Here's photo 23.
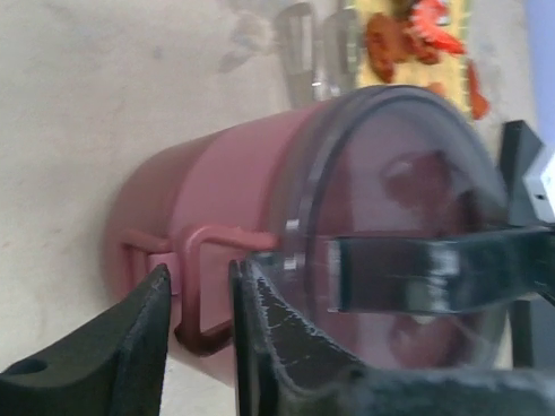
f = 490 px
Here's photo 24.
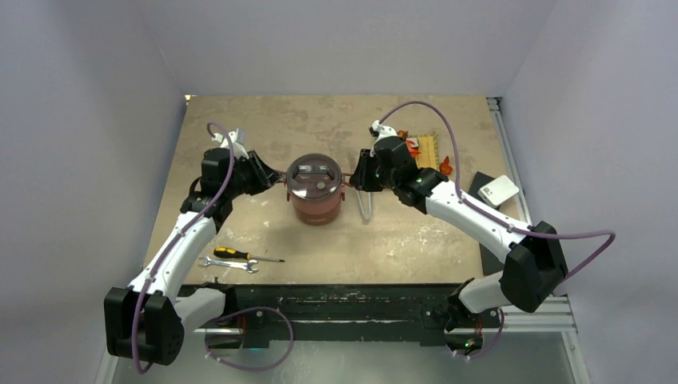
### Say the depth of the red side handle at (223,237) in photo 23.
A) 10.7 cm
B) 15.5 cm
B

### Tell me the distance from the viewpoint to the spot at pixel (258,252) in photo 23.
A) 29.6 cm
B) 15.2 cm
B

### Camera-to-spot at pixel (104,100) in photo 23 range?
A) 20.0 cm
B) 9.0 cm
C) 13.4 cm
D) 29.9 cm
D

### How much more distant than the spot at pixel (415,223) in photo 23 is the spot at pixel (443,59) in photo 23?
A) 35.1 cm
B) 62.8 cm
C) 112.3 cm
A

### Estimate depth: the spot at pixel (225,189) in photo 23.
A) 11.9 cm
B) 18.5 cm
B

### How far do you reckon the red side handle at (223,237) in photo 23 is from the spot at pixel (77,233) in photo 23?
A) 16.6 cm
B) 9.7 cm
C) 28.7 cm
A

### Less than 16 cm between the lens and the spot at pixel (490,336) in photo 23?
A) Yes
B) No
B

